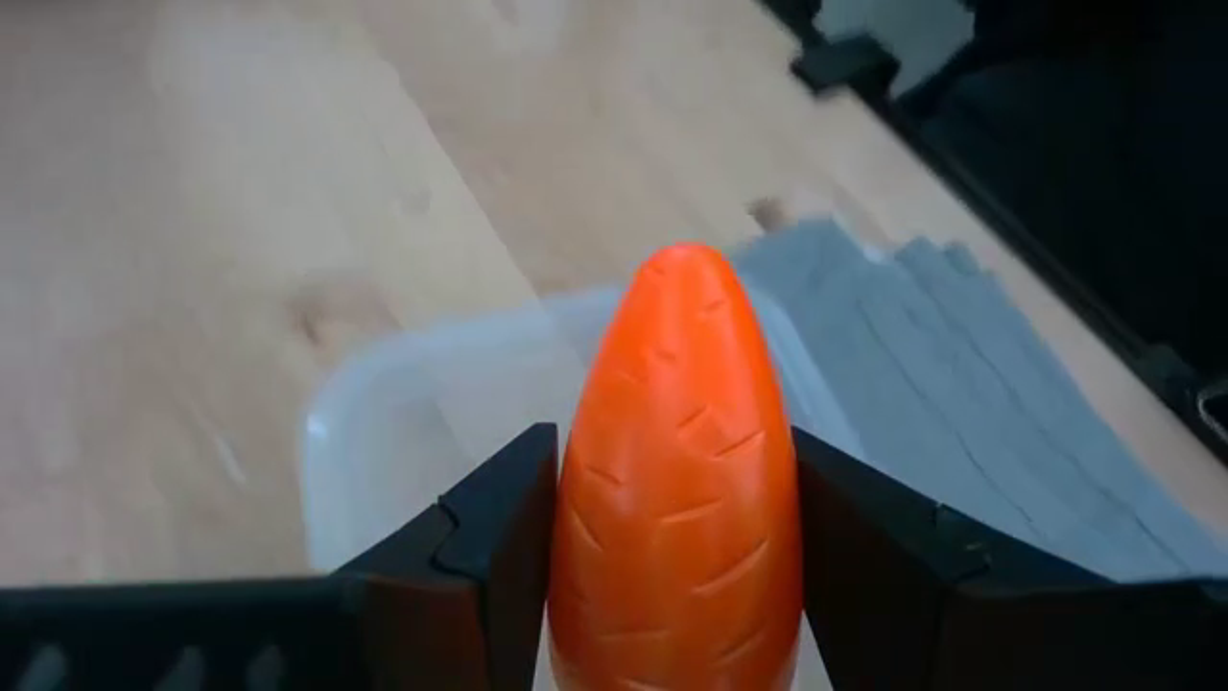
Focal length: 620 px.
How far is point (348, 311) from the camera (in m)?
0.208
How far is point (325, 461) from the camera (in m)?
0.183
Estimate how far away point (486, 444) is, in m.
0.186
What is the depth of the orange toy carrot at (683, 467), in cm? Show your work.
Actual span ~ 3.4 cm
Endpoints: (563, 467), (797, 467)
Span in the image = 797 - 563 = 234 px
Distance = focal length * actual span / span in the image = 620 * 3.4 / 234 = 9.0 cm
